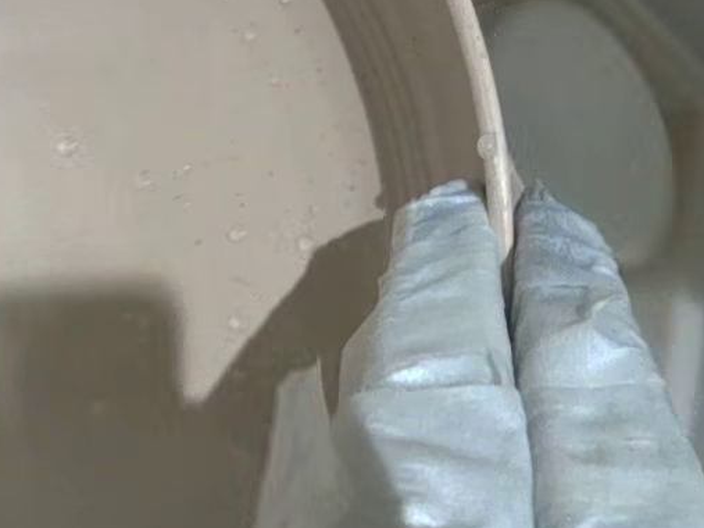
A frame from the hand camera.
distance from camera to the spot at pixel (221, 60):
162 millimetres
distance from the spot at pixel (200, 174) to the spot at pixel (243, 342):
32 millimetres
depth to the spot at pixel (347, 138):
157 millimetres
distance from camera to the spot at pixel (265, 157):
164 millimetres
the spot at pixel (114, 296) camera depth:
178 millimetres
estimated depth of the spot at pixel (243, 342):
171 millimetres
the spot at pixel (200, 174) camera range:
169 millimetres
